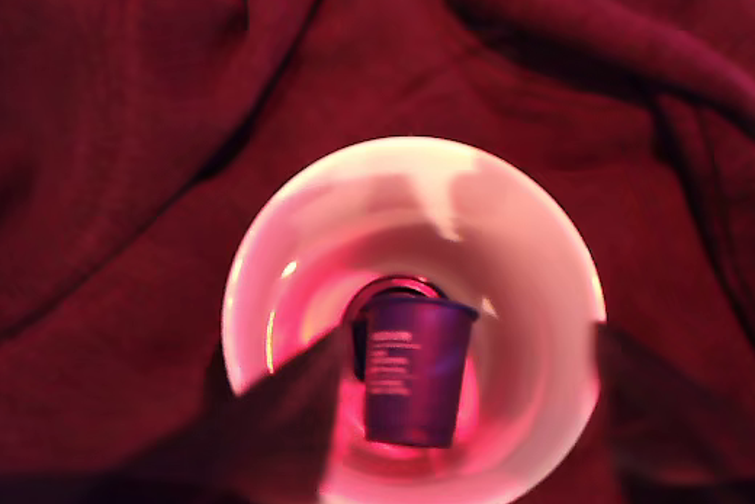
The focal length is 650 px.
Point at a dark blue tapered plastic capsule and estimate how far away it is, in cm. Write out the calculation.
Position in the image: (410, 369)
Edges: (408, 444), (423, 298)
Span in pixels = √((423 − 408)² + (444 − 298)²) = 147 px
True span ≈ 3.7 cm
Depth = focal length × true span / span in pixels = 650 × 3.7 / 147 = 16.4 cm
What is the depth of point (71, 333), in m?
0.193
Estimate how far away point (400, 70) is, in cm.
24.1
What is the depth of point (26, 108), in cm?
20.1
